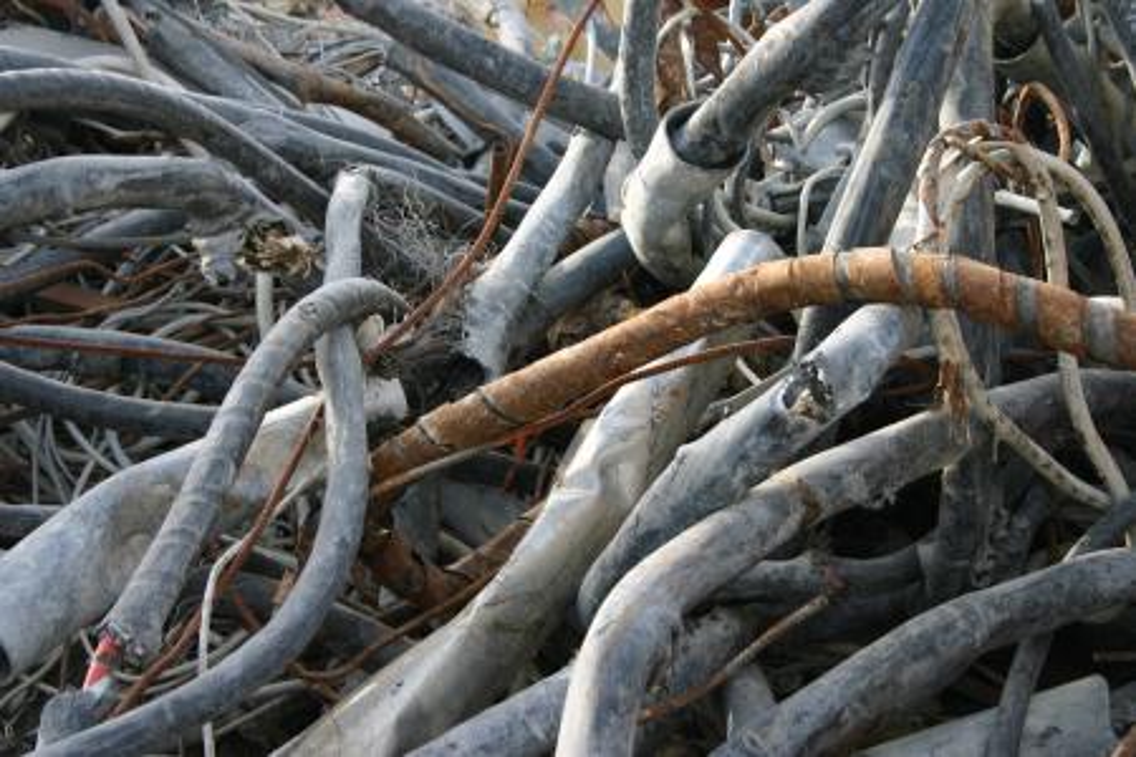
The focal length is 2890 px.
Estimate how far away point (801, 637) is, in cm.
301.3
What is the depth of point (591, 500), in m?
3.01
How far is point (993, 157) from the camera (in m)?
2.87
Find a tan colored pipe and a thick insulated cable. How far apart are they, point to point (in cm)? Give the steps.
Tan colored pipe: at (766, 301), depth ≈ 278.0 cm
Thick insulated cable: at (228, 452), depth ≈ 279.2 cm
Difference across the image ≈ 54.0 cm
Depth difference = 279.2 - 278.0 = 1.2 cm
Total distance = √(difference across the image² + depth difference²) = √(54.0² + 1.2²) = 54.0 cm
